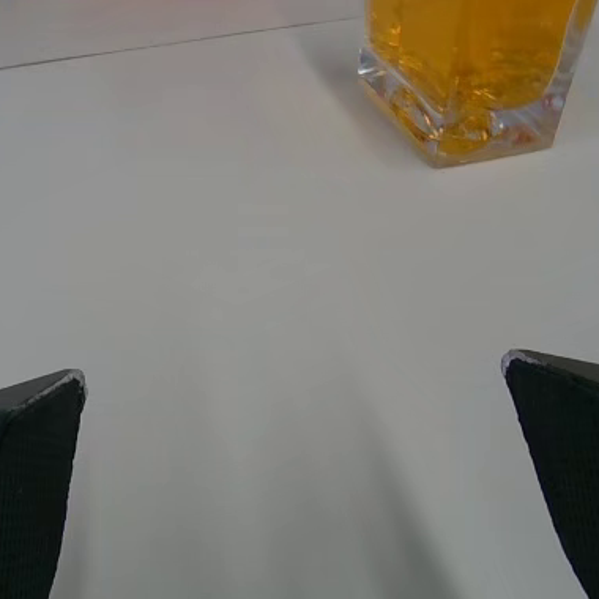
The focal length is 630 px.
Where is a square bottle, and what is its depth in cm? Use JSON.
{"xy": [473, 41], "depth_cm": 22.3}
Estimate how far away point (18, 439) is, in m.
0.074
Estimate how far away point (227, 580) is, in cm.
14.0
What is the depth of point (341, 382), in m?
0.179
